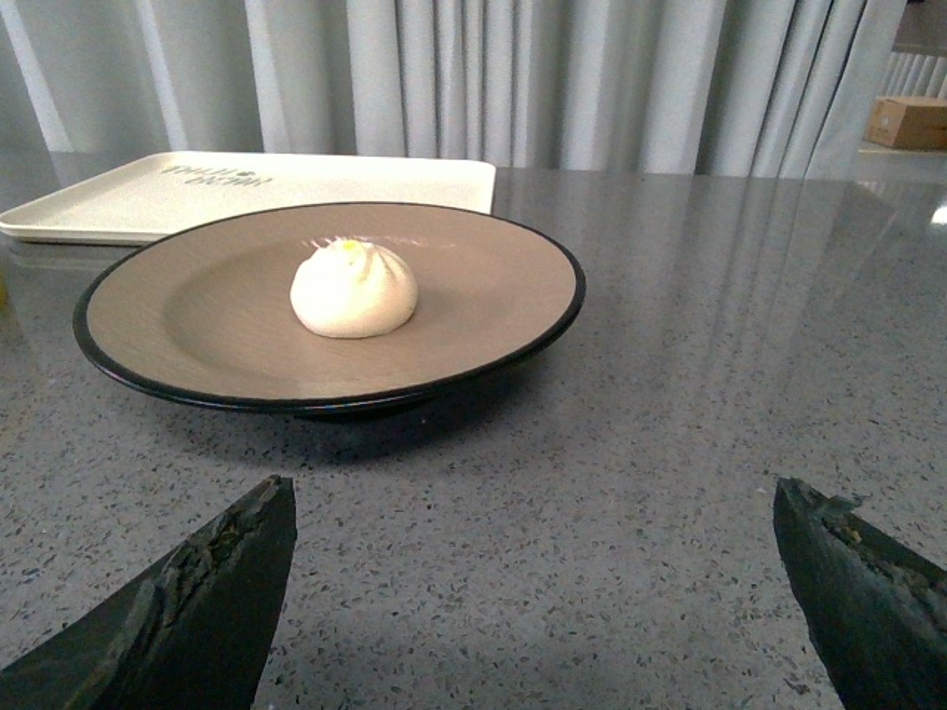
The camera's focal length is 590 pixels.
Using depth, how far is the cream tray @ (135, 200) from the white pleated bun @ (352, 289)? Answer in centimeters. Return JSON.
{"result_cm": 41.5}

